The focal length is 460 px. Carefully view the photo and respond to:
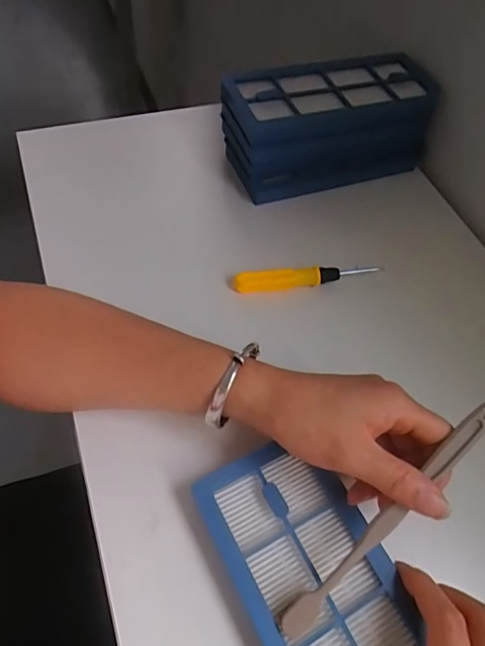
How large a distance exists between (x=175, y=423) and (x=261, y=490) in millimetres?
77

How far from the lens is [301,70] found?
1.505 ft

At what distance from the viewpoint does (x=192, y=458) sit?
0.320m

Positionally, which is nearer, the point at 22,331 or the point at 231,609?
the point at 231,609

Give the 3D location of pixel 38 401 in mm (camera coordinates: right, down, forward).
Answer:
(-137, 52, 310)

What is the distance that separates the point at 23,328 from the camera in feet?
0.979

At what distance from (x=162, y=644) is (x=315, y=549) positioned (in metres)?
0.101

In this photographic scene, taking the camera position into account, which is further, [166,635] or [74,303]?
[74,303]

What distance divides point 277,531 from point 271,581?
27 millimetres

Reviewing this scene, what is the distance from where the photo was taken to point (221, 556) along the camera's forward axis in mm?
280

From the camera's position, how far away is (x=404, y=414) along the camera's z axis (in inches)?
10.58

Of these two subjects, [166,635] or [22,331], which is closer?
[166,635]

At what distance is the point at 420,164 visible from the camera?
495 mm

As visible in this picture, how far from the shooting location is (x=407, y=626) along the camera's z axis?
0.259 m

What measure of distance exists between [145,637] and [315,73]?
1.585ft

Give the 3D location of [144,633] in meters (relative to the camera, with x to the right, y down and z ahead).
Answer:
(-0.056, 0.177, 0.263)

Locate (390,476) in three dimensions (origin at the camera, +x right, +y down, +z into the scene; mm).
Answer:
(81, 84, 253)

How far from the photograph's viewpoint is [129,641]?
10.24 inches

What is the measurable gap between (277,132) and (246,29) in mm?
1275

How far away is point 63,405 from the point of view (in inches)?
12.36

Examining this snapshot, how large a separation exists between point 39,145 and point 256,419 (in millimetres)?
421
